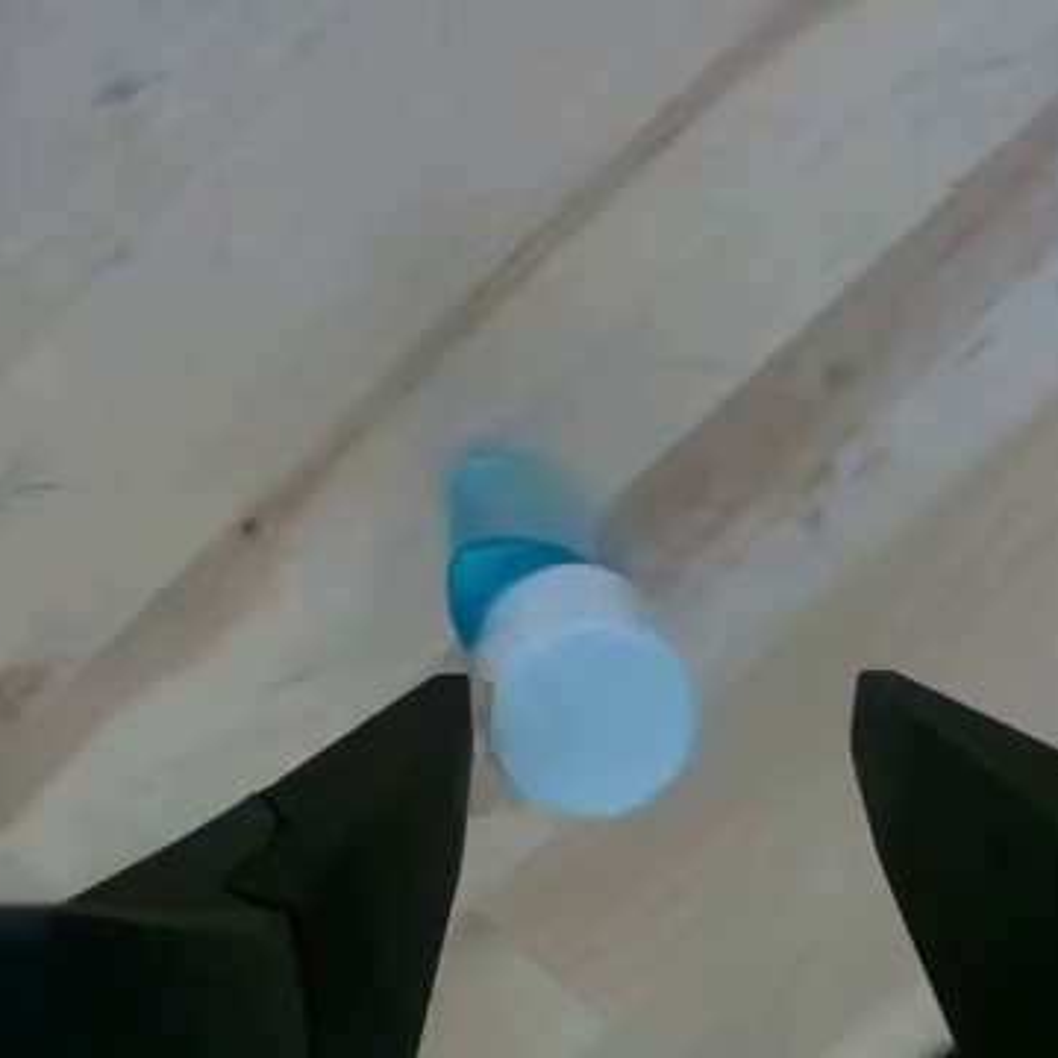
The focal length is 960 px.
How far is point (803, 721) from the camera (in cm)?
20.5
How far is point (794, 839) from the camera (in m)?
0.214
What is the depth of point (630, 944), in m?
0.217
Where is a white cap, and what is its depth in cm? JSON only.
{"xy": [598, 703], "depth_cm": 9.9}
